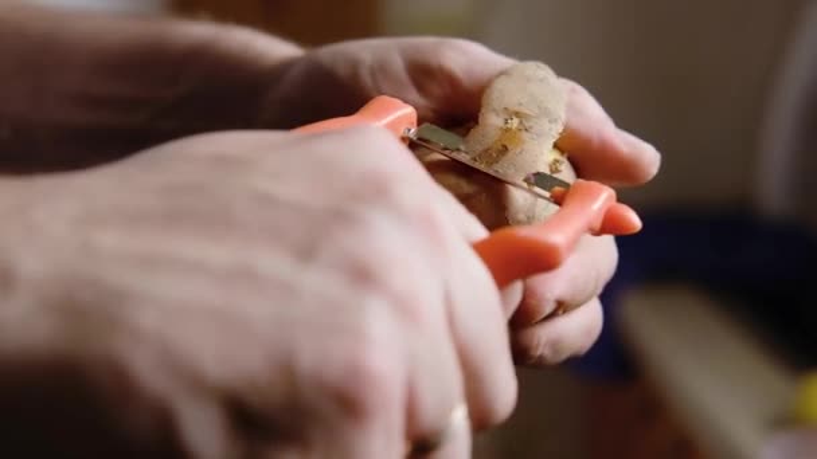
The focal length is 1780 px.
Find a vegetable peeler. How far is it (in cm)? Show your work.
Location: (508, 240)
Edge pixels: (307, 125), (634, 232)
Size in pixels = sqrt((634 - 307)^2 + (232 - 125)^2) = 344 px
Physical size ≈ 9.3 cm
Depth = focal length * physical size / size in pixels = 1780 * 9.3 / 344 = 48.1 cm
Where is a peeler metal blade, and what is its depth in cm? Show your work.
Location: (461, 156)
Edge pixels: (406, 130), (566, 189)
Size in pixels = sqrt((566 - 406)^2 + (189 - 130)^2) = 171 px
Physical size ≈ 5.0 cm
Depth = focal length * physical size / size in pixels = 1780 * 5.0 / 171 = 52.0 cm
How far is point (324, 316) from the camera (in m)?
0.405
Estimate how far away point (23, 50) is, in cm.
73.8
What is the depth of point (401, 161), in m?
0.438
